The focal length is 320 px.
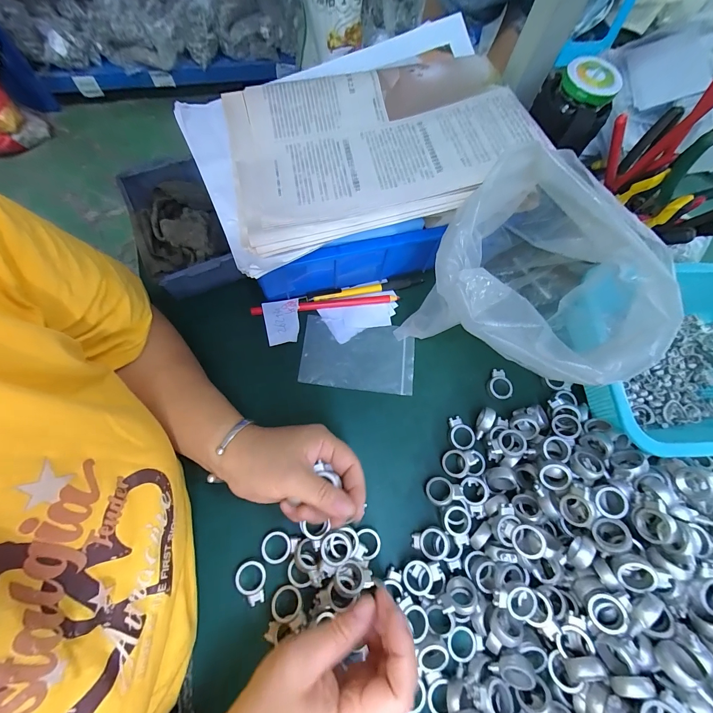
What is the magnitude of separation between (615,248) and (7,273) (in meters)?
0.367

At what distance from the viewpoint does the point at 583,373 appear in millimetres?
227

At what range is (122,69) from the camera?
175.2 centimetres

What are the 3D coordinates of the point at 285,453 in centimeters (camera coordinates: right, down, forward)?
(-5.4, 7.4, 24.4)

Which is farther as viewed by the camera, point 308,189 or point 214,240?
point 214,240

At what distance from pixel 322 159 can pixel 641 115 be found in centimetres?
32.5

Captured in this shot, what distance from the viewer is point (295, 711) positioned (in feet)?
0.597

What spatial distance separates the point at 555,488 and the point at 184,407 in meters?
0.331

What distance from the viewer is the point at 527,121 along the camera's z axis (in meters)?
0.284

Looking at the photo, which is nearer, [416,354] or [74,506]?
[74,506]

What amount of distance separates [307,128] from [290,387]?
261mm

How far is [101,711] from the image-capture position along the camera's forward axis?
169mm

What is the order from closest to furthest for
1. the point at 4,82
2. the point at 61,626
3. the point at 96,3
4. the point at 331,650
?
the point at 61,626 < the point at 331,650 < the point at 4,82 < the point at 96,3

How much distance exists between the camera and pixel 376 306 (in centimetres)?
37.5

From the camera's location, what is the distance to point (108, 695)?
0.173 m

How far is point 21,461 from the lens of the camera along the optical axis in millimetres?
151

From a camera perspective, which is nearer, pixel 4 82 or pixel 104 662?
pixel 104 662

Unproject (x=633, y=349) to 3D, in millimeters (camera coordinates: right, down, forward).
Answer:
(191, -5, 221)

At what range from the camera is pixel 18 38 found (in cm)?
149.6

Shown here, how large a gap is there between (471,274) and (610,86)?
22.0 cm

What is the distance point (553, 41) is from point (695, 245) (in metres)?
0.317

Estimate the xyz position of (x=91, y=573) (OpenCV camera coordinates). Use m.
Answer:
(-0.149, 0.123, 0.182)

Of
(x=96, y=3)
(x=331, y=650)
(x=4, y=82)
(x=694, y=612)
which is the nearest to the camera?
(x=331, y=650)
